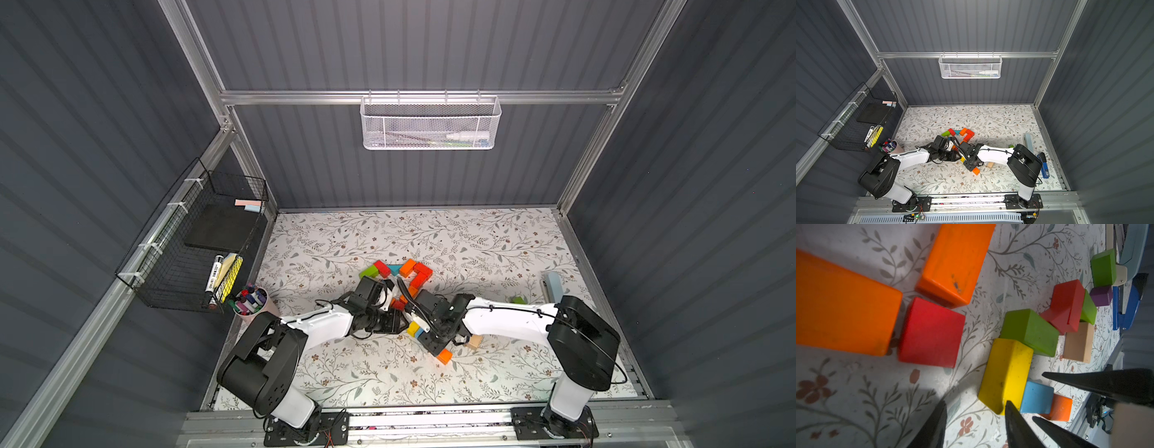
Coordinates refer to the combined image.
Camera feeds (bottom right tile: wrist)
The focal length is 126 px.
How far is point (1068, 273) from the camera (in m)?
0.211
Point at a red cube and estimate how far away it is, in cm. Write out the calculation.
Position in the image: (931, 332)
Edges: (925, 364), (938, 305)
Apparent span = √((938 - 925)² + (364 - 305)²) = 60 px
Physical span ≈ 3.0 cm
Depth = focal length · physical span / apparent span = 126 · 3.0 / 60 = 6.3 cm
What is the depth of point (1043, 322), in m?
0.122
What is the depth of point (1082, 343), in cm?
19.8
